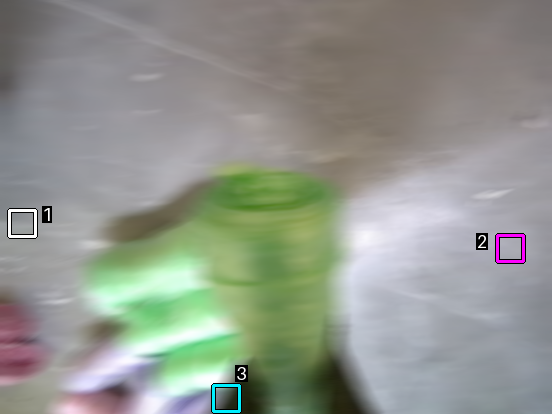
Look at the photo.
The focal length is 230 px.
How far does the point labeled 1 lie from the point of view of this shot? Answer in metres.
about 0.212 metres
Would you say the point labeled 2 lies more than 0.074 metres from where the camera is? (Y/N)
Y
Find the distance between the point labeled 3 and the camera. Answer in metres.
about 0.062 metres
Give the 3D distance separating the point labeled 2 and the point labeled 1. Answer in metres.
about 0.355 metres
